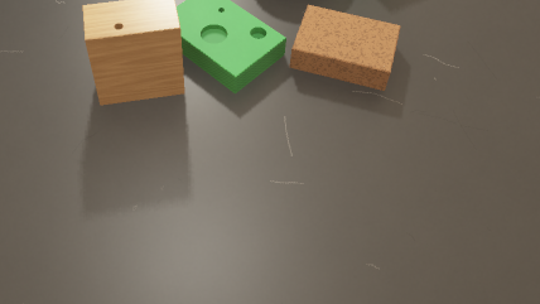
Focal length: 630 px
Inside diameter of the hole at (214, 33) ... 2.1 cm
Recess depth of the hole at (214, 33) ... 0.5 cm
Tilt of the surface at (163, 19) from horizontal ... 0 degrees
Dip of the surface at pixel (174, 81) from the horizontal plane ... 90 degrees
